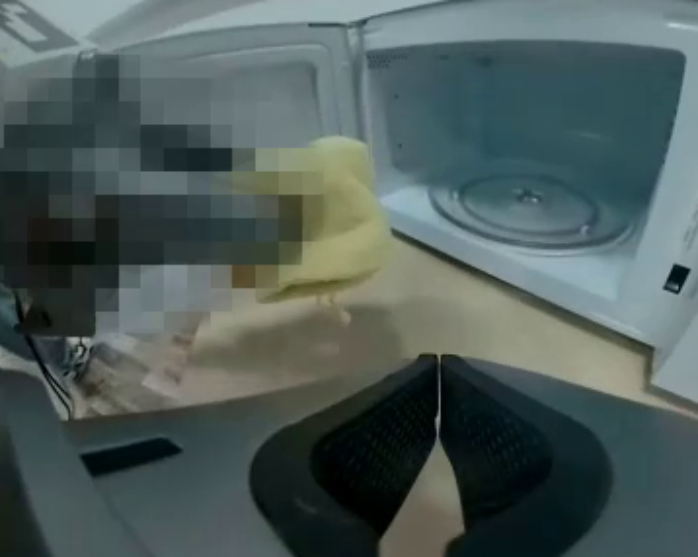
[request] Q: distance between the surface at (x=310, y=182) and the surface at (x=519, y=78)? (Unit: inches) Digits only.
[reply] 16.8
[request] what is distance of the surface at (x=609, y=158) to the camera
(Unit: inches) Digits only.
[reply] 11.3
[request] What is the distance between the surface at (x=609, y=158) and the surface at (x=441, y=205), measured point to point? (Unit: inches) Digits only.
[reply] 10.9
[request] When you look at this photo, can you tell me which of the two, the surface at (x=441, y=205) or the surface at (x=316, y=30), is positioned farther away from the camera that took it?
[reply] surface at (x=441, y=205)
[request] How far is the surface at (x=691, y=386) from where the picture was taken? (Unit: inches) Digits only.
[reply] 4.3
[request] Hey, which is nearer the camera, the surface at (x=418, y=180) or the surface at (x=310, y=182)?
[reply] surface at (x=310, y=182)
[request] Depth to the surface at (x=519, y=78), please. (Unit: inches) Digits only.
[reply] 13.0
